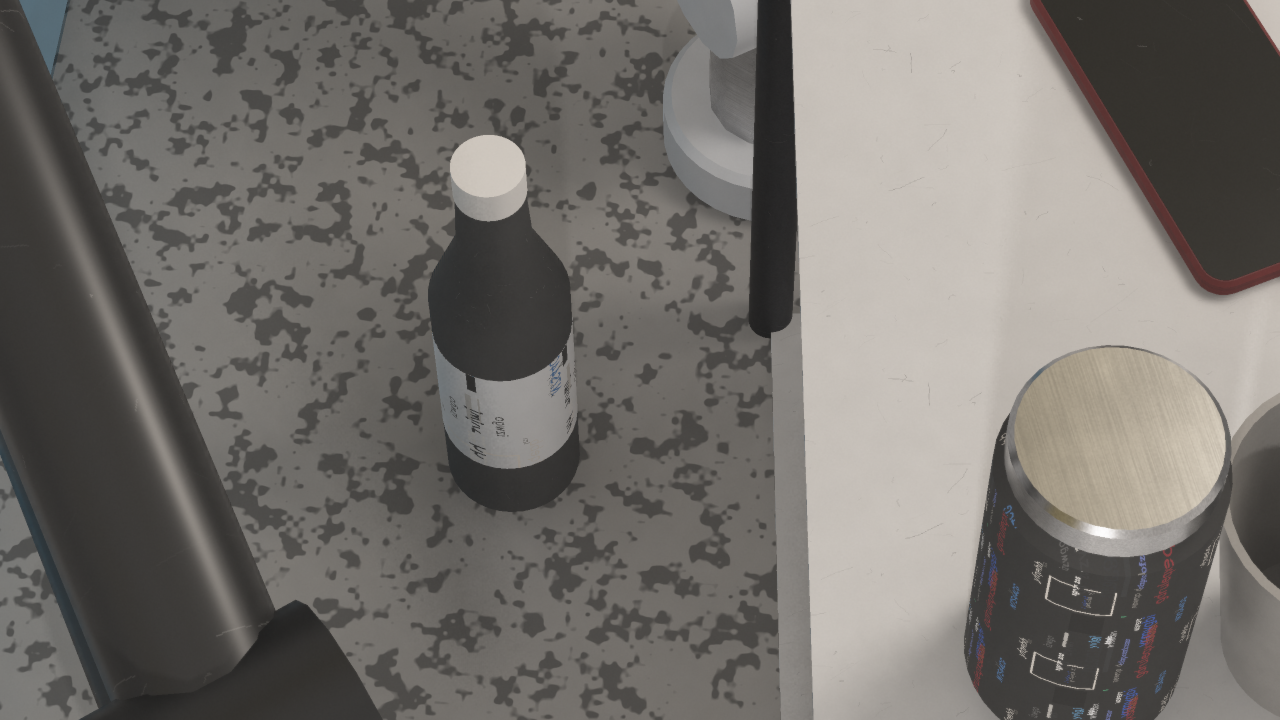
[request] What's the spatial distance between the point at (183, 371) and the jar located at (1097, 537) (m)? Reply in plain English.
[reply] About 0.67 m apart.
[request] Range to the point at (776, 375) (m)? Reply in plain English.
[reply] Roughly 1.52 m.
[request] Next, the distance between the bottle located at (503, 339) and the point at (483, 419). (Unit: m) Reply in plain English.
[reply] About 0.06 m.
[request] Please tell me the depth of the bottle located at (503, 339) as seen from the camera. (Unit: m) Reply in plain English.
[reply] About 1.37 m.
